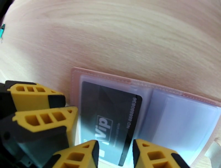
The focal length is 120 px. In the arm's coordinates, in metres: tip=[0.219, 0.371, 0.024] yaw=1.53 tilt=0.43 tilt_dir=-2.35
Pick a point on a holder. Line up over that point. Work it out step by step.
Holder: at (74, 83)
Spot straight below the gripper: (120, 137)
Offset right in the picture ≈ -0.049 m
Offset up in the picture ≈ 0.048 m
Picture right, in the arm's axes = (cos(yaw), sin(yaw)) = (cos(1.53), sin(1.53)) = (0.041, 0.999)
Picture up, in the arm's axes = (-sin(yaw), cos(yaw)) = (-0.999, 0.041)
Move = offset right × picture right + offset up × picture up = -0.049 × (0.041, 0.999) + 0.048 × (-0.999, 0.041) = (-0.050, -0.047) m
New position = tip + move = (0.219, 0.371) + (-0.050, -0.047) = (0.169, 0.324) m
Length of the move = √((-0.050)² + (-0.047)²) = 0.069 m
Lined up to begin with (within 0.02 m)? 0.069 ≥ 0.02, so no
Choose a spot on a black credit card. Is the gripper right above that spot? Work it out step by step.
Black credit card: at (110, 110)
Spot straight below the gripper: (120, 137)
Offset right in the picture ≈ -0.009 m
Offset up in the picture ≈ 0.027 m
Picture right, in the arm's axes = (cos(yaw), sin(yaw)) = (cos(1.53), sin(1.53)) = (0.041, 0.999)
Picture up, in the arm's axes = (-sin(yaw), cos(yaw)) = (-0.999, 0.041)
Move = offset right × picture right + offset up × picture up = -0.009 × (0.041, 0.999) + 0.027 × (-0.999, 0.041) = (-0.027, -0.008) m
New position = tip + move = (0.219, 0.371) + (-0.027, -0.008) = (0.192, 0.363) m
Length of the move = √((-0.027)² + (-0.008)²) = 0.028 m
Lined up (within 0.02 m)? 0.028 ≥ 0.02, so no
